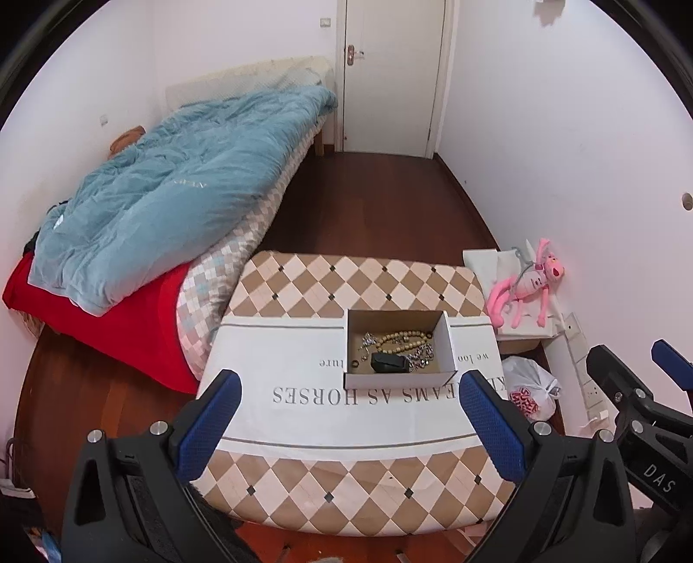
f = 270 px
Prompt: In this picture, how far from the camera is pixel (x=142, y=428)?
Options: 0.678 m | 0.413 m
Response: 0.678 m

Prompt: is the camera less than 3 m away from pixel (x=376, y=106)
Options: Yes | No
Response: Yes

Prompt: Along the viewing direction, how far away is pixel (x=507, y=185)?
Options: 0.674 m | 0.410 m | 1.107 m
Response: 1.107 m

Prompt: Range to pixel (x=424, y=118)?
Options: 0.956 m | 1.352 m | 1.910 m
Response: 1.910 m

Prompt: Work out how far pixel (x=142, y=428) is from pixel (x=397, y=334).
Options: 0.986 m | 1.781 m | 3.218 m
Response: 0.986 m

